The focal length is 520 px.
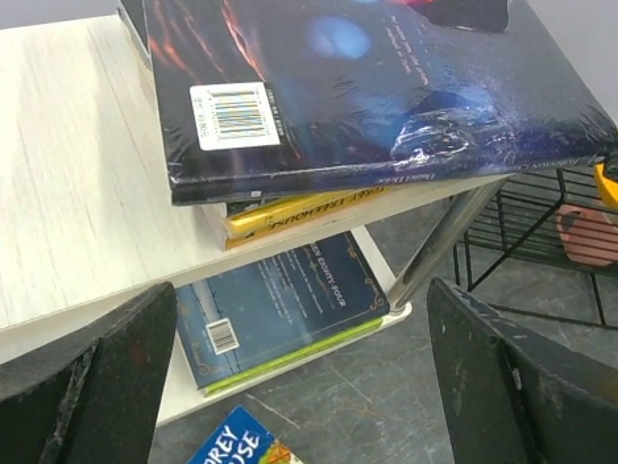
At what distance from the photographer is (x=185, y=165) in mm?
196

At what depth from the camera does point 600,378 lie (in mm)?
79

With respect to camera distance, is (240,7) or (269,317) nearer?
(240,7)

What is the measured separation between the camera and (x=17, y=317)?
0.226 metres

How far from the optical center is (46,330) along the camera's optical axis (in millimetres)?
236

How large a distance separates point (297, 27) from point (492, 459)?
21.0cm

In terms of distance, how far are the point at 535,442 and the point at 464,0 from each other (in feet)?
0.879

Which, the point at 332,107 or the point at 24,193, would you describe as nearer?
the point at 332,107

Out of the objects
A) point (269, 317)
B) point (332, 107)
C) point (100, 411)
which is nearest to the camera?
point (100, 411)

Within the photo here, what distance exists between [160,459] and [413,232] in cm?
42.8

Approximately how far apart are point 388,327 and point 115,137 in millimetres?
445

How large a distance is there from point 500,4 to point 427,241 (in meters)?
0.228

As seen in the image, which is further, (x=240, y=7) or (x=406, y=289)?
(x=406, y=289)

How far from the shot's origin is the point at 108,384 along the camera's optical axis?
0.098 m

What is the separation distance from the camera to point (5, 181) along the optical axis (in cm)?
26.0

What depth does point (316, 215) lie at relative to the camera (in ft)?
0.902

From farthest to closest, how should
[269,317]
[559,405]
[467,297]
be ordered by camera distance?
[269,317], [467,297], [559,405]

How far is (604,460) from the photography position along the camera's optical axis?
0.202 ft

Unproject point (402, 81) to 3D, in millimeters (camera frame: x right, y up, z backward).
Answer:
(44, 71, -241)

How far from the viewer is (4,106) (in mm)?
285

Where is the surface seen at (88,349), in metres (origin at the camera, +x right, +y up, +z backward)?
(-0.040, -0.022, -0.094)

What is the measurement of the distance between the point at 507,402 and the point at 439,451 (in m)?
0.542

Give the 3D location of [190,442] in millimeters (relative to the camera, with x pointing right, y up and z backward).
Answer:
(-123, -217, -532)
